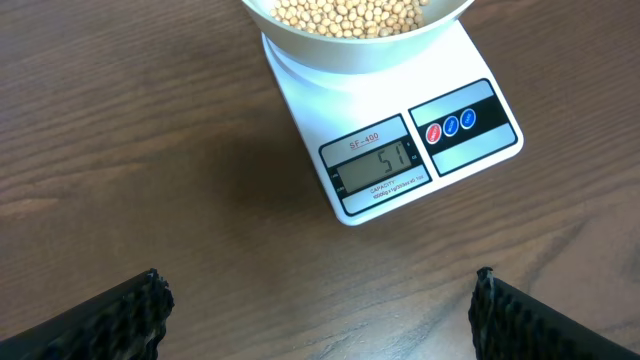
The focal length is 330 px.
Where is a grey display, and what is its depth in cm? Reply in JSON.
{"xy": [387, 160], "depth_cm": 23.4}
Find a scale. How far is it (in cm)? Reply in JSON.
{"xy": [407, 126], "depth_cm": 23.8}
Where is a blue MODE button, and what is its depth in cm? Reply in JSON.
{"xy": [467, 119], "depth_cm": 23.9}
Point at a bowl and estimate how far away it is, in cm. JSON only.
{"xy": [330, 54], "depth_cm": 17.7}
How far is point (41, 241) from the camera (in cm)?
24.6
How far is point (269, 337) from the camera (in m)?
0.23
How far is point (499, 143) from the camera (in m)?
0.24
